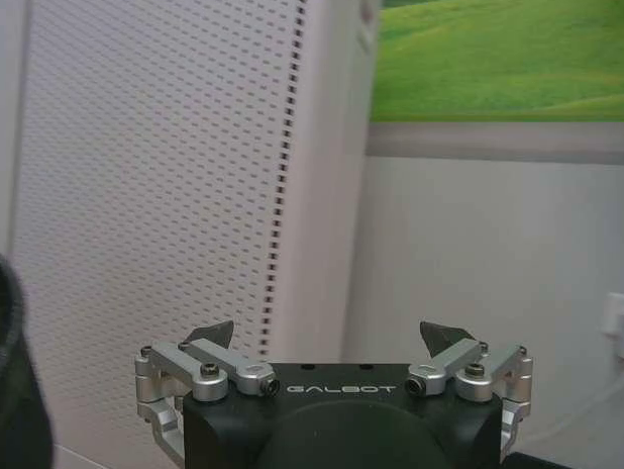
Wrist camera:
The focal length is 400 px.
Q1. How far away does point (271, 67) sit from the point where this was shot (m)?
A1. 0.500 meters

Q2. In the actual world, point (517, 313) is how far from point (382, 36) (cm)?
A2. 72.7 centimeters

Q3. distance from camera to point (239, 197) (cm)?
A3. 52.6 centimeters

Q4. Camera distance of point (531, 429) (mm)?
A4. 852 millimeters

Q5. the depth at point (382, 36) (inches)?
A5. 38.5 inches

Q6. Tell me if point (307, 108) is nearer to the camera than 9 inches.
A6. no

